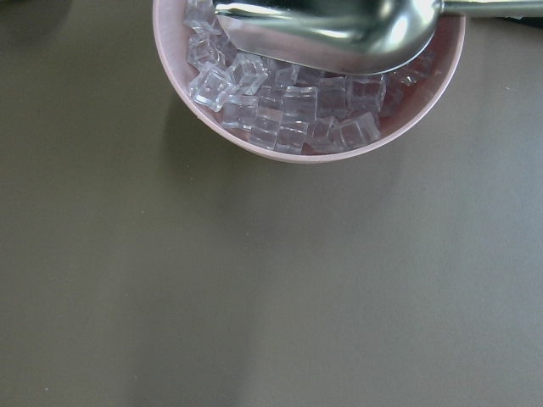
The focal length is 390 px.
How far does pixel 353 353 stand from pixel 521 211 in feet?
0.609

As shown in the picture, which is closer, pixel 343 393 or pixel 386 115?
pixel 386 115

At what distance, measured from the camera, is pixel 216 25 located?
0.286m

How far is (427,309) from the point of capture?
0.322 m

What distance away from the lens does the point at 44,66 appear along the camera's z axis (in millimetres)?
349

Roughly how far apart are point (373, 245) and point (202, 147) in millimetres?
168

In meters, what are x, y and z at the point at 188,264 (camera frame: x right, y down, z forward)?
(-0.070, 0.052, 0.327)

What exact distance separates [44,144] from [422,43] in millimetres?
312

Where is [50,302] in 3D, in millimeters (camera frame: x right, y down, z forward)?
(-183, 83, 323)

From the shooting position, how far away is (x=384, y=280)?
325 mm

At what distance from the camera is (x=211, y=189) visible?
33.5cm

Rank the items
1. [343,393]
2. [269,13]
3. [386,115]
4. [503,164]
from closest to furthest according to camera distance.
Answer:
[269,13] < [386,115] < [343,393] < [503,164]

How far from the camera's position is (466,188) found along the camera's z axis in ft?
1.098

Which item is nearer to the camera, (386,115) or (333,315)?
(386,115)

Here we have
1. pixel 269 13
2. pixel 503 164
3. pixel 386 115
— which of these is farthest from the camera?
pixel 503 164

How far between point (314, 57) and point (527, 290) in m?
0.257

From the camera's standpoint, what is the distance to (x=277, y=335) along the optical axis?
319 millimetres

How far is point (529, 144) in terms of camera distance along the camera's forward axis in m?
0.340

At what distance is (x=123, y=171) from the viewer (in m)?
0.337

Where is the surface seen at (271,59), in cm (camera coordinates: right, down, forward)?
(0.0, -10.3, 28.4)

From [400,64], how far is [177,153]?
0.191m

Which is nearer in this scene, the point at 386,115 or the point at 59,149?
the point at 386,115

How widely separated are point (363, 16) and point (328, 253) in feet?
0.590
